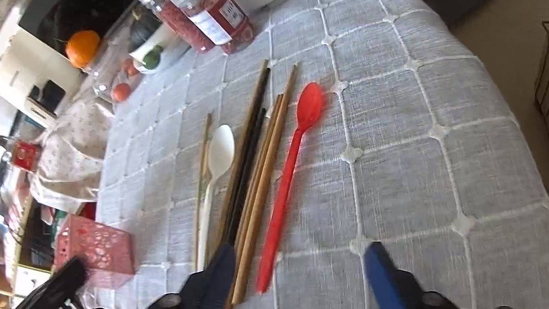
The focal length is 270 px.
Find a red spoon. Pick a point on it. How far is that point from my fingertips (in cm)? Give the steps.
Where the fingertips would meet: pixel (304, 253), depth ≈ 12.9 cm
Red spoon: pixel (290, 173), depth ≈ 22.0 cm
Ahead = object depth - fingertip depth = 22.0 - 12.9 = 9.1 cm
Right of the fingertips ≈ -1.1 cm
Down from the fingertips ≈ -4.1 cm
Distance = sqrt(ahead^2 + right^2 + down^2) = sqrt(9.1^2 + (-1.1)^2 + (-4.1)^2) = 10.0 cm
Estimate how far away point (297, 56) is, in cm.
27.2
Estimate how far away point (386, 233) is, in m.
0.175
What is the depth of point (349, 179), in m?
0.202
